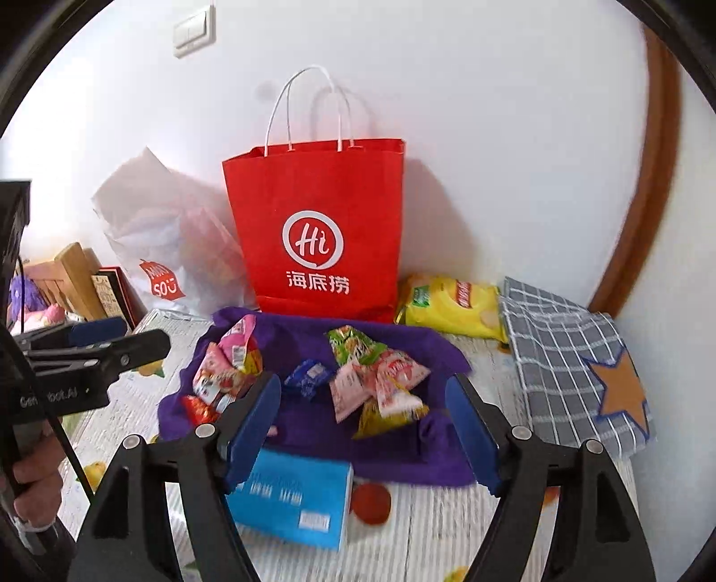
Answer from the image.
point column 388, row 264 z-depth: 0.344 m.
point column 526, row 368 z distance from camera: 0.312 m.
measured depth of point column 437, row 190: 0.388 m.
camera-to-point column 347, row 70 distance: 0.278 m.
